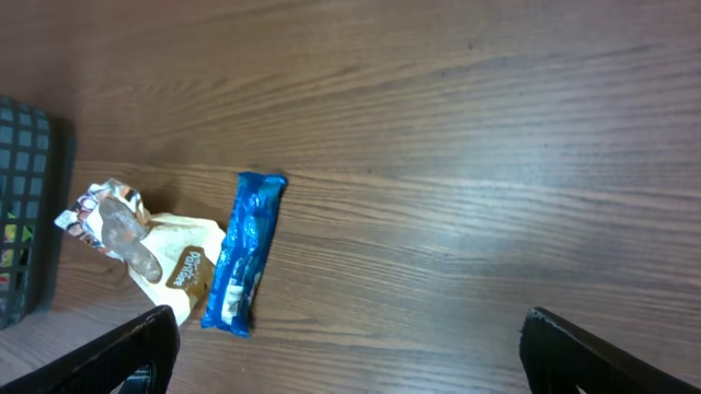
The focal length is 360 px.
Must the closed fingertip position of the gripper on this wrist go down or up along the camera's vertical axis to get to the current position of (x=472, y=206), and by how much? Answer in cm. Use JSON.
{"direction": "up", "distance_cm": 2.4}

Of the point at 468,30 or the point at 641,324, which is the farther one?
the point at 468,30

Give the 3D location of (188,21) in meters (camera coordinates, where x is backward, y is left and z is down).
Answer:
(-0.511, 0.229, -0.252)

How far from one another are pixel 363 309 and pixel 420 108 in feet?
0.712

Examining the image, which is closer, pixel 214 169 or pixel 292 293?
pixel 292 293

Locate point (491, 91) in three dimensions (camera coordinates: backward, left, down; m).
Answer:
(-0.338, -0.138, -0.099)

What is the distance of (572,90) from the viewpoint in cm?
31.1

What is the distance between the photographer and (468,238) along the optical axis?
33.7cm

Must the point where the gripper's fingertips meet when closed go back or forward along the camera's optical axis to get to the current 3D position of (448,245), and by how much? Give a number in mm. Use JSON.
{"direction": "forward", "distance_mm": 249}

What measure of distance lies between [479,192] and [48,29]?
2.678 feet

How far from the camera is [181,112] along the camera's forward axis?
0.503 m

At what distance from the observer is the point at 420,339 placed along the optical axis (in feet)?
1.142

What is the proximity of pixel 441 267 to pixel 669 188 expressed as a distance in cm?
19.2

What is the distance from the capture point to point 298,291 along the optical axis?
406 millimetres

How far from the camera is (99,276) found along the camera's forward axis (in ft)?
1.807

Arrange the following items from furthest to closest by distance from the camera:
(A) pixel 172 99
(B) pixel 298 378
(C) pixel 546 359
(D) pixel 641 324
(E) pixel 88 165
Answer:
(E) pixel 88 165
(A) pixel 172 99
(B) pixel 298 378
(D) pixel 641 324
(C) pixel 546 359

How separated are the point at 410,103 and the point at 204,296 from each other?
1.158 feet

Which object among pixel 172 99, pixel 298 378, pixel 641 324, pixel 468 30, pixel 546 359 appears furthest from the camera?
pixel 172 99

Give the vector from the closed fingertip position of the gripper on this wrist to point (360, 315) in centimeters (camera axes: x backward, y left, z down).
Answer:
(-28.0, -1.5, 9.3)

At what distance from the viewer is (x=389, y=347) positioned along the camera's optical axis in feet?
1.180

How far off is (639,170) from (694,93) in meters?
0.069

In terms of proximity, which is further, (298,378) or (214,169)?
(214,169)

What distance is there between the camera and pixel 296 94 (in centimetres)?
42.6

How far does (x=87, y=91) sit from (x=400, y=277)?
23.91 inches

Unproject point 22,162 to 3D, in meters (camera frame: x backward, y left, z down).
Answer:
(-0.524, 0.484, -0.049)

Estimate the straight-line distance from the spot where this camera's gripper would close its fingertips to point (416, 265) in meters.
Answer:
0.271

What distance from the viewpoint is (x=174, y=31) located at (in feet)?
1.711
